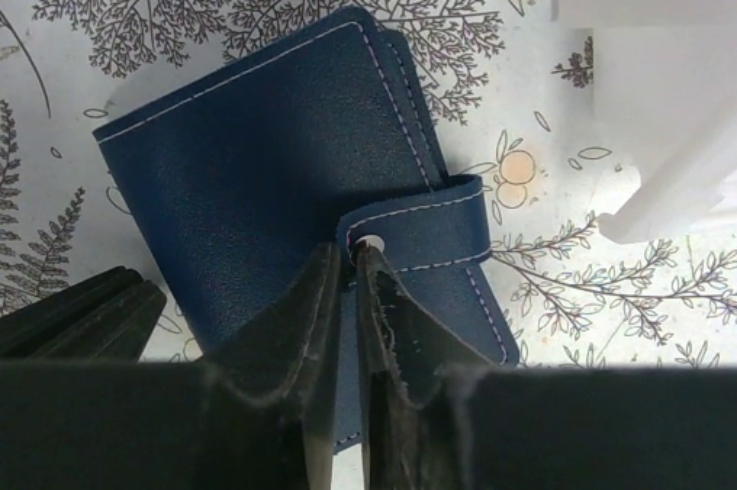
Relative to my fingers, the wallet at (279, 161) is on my left.
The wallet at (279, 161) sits 6 inches from the camera.
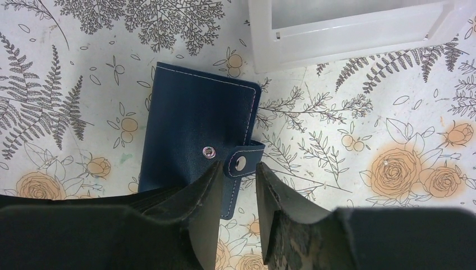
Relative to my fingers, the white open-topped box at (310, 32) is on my right.
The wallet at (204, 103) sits 6 inches from the camera.
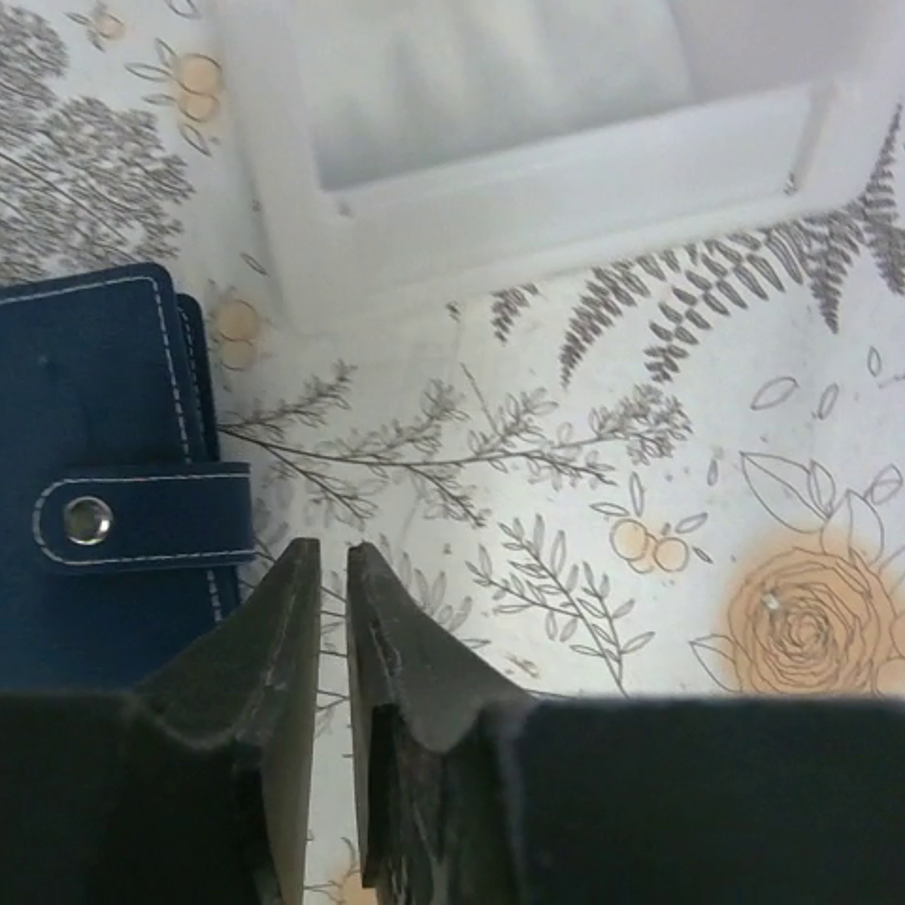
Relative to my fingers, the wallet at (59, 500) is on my left.
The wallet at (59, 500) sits 6 inches from the camera.
